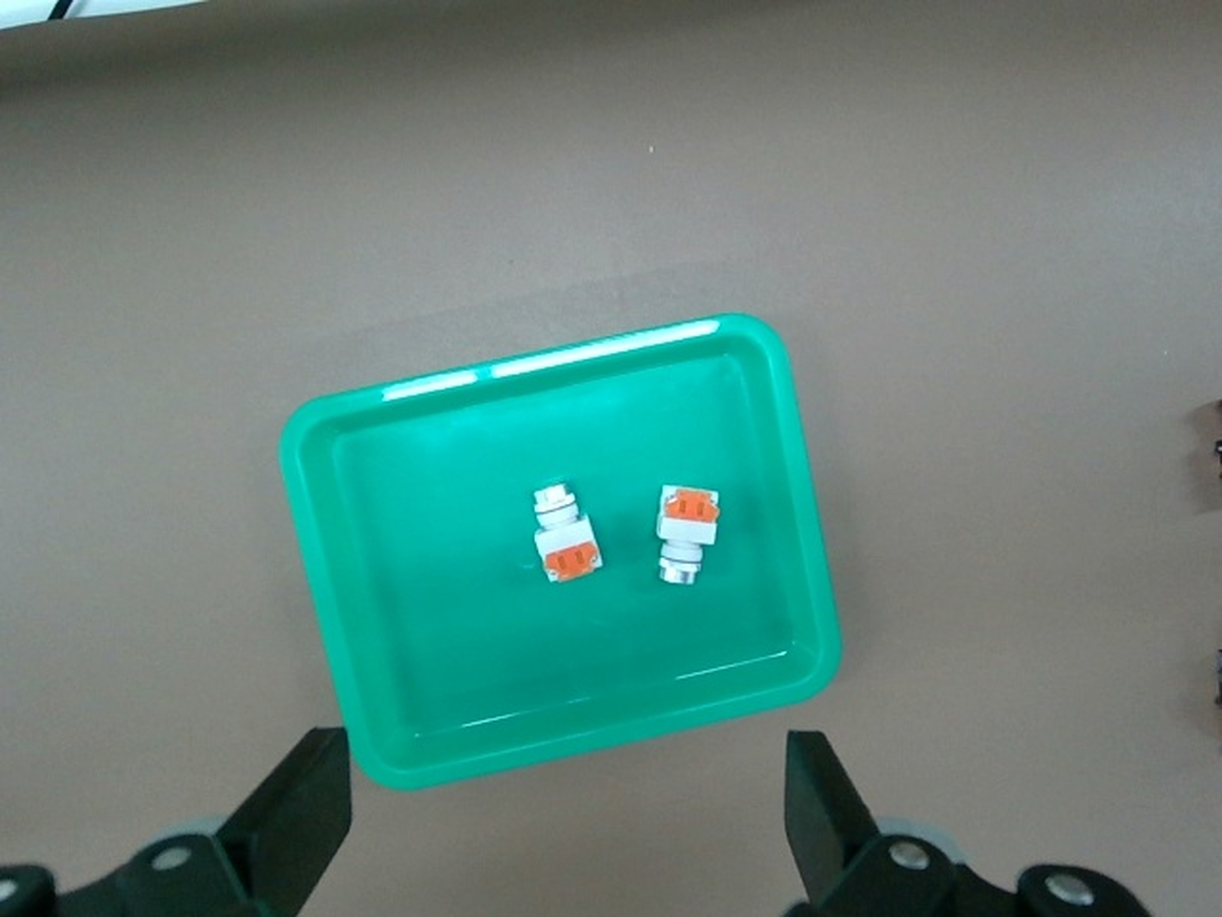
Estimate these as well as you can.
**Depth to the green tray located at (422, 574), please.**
50.2 cm

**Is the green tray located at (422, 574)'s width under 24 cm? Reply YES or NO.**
NO

